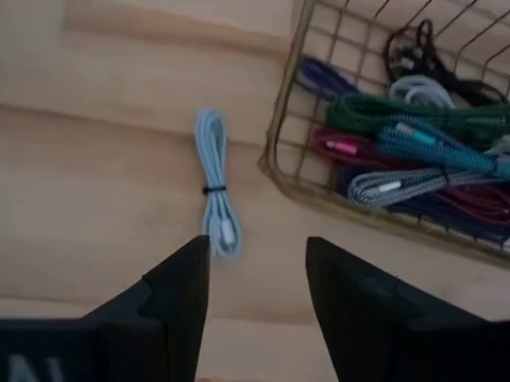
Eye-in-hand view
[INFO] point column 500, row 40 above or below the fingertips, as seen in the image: Above.
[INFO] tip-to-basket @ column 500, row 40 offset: Right: 243 mm / up: 82 mm / forward: 255 mm.
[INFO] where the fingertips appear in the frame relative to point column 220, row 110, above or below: Below.
